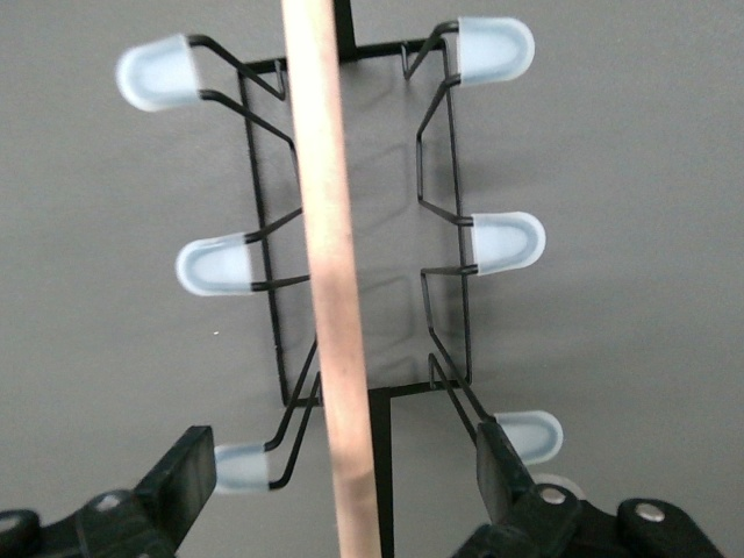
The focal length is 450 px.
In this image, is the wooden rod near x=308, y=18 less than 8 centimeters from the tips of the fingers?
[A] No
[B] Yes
A
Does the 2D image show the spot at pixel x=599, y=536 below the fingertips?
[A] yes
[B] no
A
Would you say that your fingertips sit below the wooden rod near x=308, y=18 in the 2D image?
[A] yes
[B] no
A
